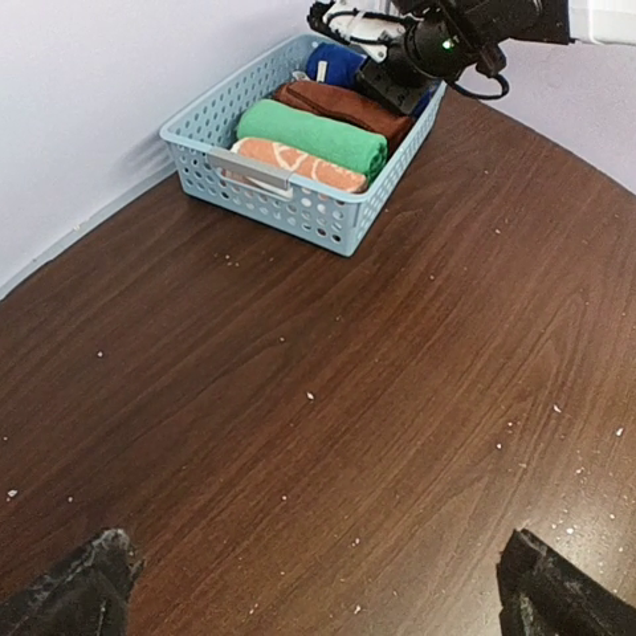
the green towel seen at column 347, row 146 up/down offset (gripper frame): Up 8 cm
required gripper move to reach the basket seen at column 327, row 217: Right 1 cm / up 2 cm / forward 31 cm
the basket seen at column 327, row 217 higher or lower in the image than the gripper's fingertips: Higher
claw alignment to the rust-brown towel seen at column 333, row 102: Right 2 cm / up 13 cm
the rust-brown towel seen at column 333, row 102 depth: 43 cm
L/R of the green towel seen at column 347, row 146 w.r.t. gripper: Right
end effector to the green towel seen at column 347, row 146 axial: 35 cm
